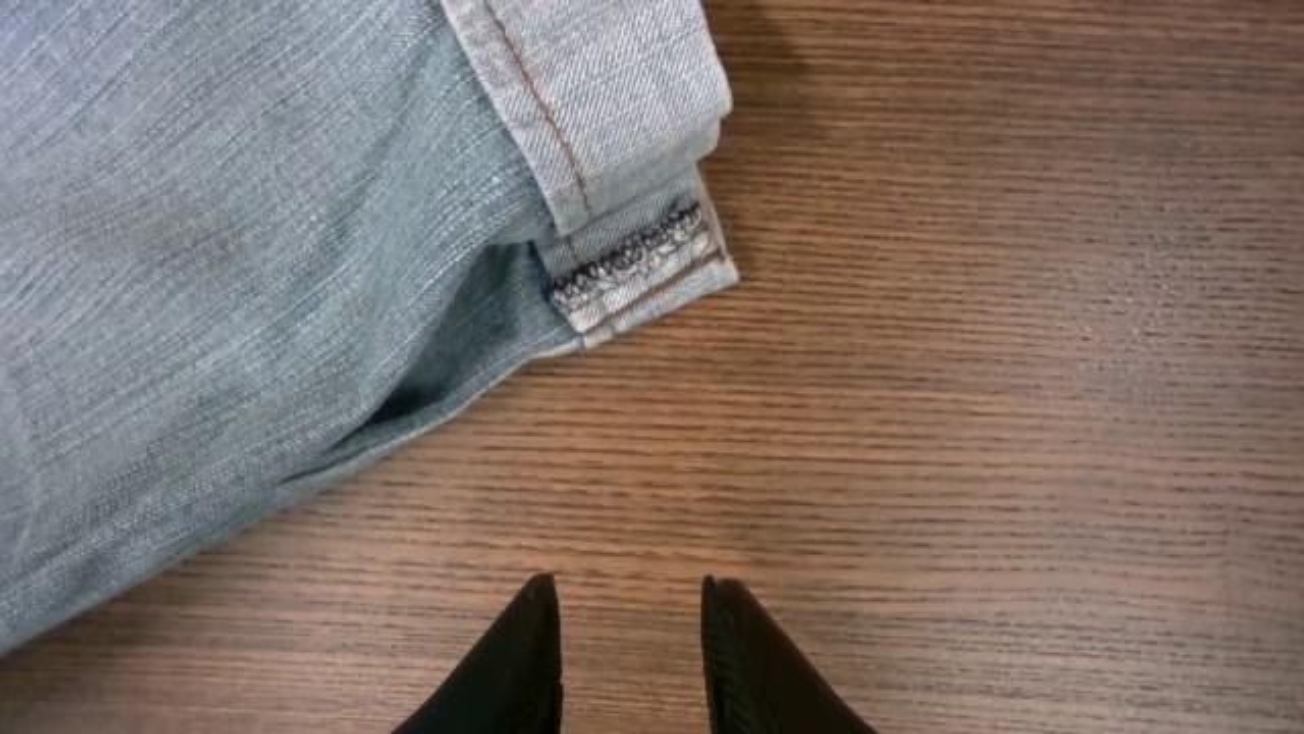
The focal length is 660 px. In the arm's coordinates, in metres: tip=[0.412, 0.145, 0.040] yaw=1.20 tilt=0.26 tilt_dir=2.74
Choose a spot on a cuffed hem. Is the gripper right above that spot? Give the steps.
Cuffed hem: at (634, 243)
Where the gripper would land: (644, 490)
Error right in the picture ≈ -0.002 m
Error up in the picture ≈ 0.052 m
Picture right, in the arm's axes = (cos(yaw), sin(yaw)) = (cos(1.20), sin(1.20)) = (0.362, 0.932)
Picture up, in the arm's axes = (-sin(yaw), cos(yaw)) = (-0.932, 0.362)
Move = error right × picture right + error up × picture up = -0.002 × (0.362, 0.932) + 0.052 × (-0.932, 0.362) = (-0.049, 0.017) m
Target = tip + move = (0.412, 0.145) + (-0.049, 0.017) = (0.363, 0.162) m
Length of the move = √((-0.049)² + 0.017²) = 0.052 m
Lined up (within 0.02 m)? 0.052 ≥ 0.02, so no
